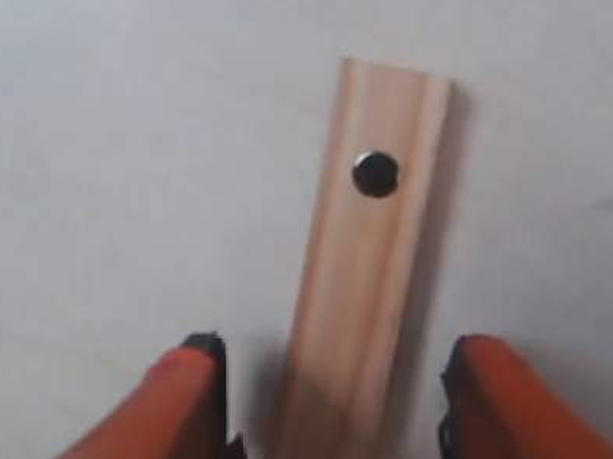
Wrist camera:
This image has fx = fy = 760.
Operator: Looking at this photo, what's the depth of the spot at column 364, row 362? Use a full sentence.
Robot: Relative to the camera, the spot at column 364, row 362 sits at a depth of 12.5 cm.
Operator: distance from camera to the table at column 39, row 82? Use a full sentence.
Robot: The scene depth at the table at column 39, row 82 is 12.9 cm.
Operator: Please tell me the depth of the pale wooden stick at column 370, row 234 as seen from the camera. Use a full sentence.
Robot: From the lens, the pale wooden stick at column 370, row 234 is about 12.0 cm away.
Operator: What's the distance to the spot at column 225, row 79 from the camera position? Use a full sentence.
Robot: The spot at column 225, row 79 sits 12.4 cm from the camera.
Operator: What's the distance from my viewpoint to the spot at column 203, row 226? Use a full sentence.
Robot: The image puts the spot at column 203, row 226 at a depth of 13.0 cm.
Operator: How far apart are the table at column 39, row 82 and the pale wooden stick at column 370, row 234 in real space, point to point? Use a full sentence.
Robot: Measured in 3D, the distance from the table at column 39, row 82 to the pale wooden stick at column 370, row 234 is 6.1 cm.
